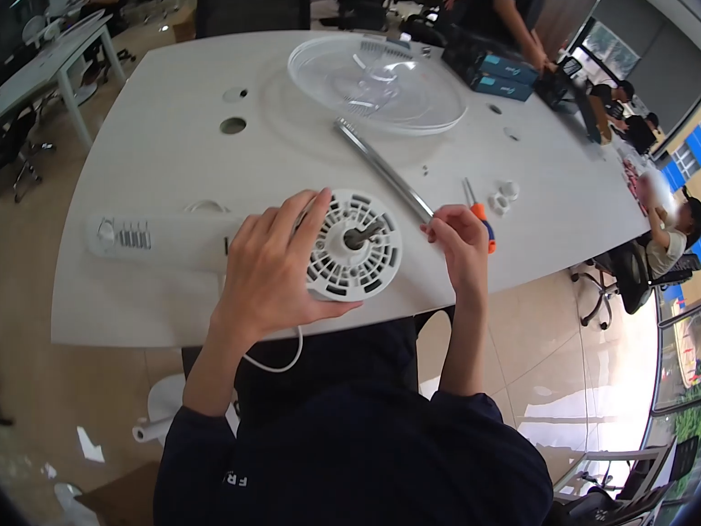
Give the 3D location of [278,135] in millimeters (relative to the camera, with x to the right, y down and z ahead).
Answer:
(-144, -250, 500)

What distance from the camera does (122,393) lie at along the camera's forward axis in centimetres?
86.5

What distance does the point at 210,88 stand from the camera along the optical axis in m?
0.534

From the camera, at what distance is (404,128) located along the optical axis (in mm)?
556

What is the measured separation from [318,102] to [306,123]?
0.267 feet

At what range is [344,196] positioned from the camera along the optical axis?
29.2 cm

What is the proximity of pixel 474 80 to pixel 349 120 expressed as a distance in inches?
20.96

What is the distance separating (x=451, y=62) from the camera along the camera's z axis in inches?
28.57

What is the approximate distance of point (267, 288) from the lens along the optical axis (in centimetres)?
24.2

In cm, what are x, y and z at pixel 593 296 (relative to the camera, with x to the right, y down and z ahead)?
(158.4, 26.1, 129.9)

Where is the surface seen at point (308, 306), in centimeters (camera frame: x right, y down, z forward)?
(-4.1, 4.3, 27.1)

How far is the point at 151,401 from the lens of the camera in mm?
748

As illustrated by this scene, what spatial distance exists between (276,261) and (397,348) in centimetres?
36.5

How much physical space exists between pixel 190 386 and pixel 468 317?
0.406 m

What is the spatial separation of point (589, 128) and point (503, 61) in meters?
0.529

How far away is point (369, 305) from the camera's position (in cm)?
43.9

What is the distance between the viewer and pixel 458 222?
1.213 feet
